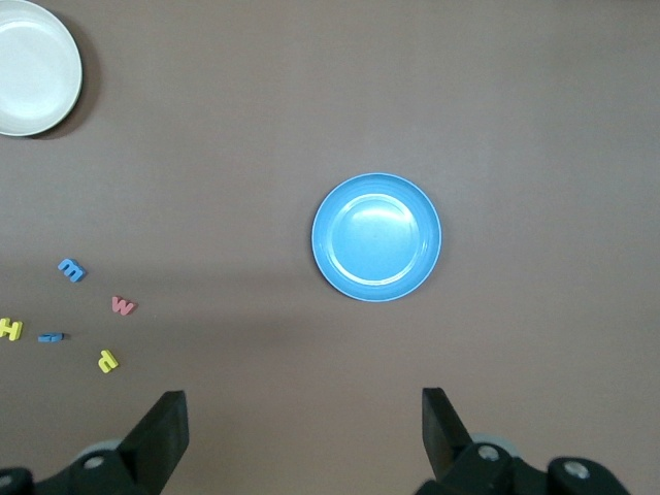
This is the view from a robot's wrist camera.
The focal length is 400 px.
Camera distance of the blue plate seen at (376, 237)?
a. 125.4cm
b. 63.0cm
b
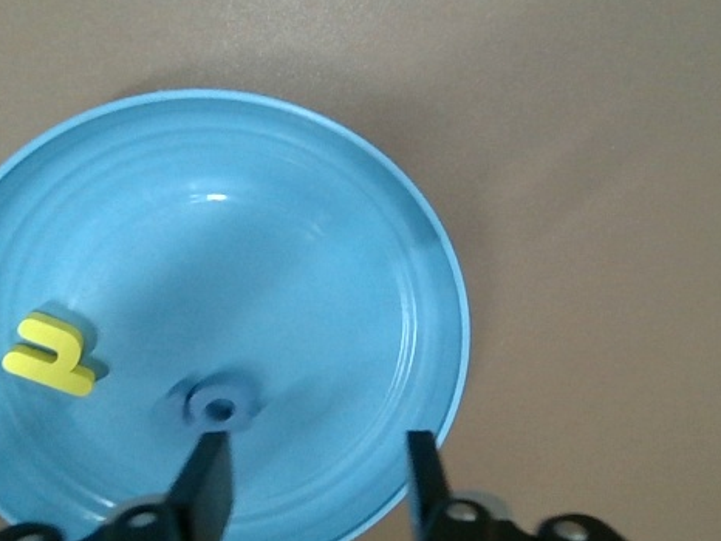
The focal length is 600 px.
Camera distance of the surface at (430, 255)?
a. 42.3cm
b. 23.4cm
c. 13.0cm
b
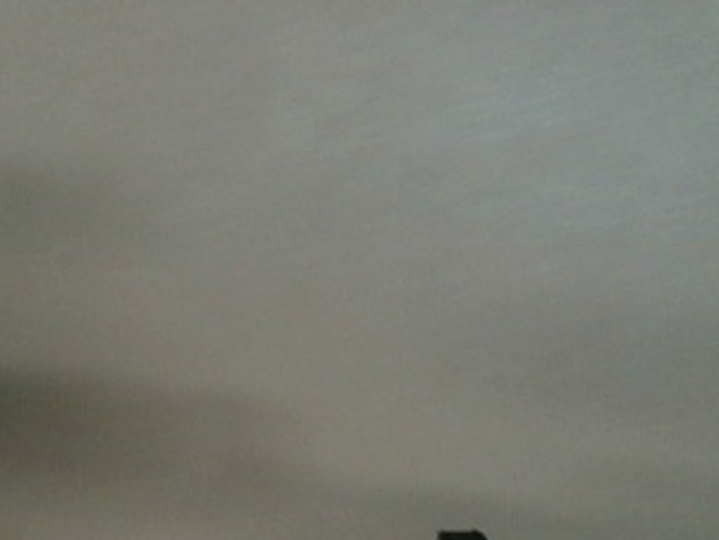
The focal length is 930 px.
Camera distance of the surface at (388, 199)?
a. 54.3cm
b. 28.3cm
b
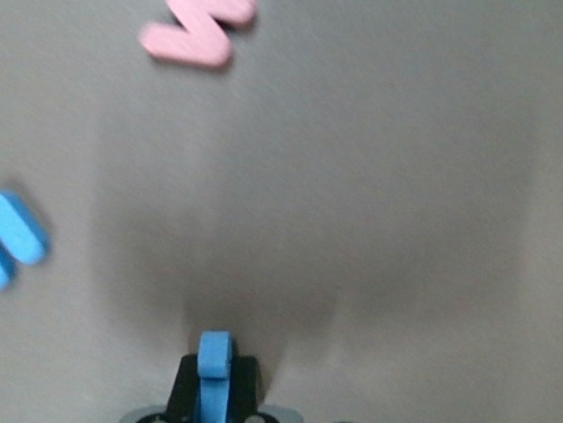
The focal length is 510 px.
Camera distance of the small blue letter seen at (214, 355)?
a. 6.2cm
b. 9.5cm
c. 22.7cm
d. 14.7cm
d
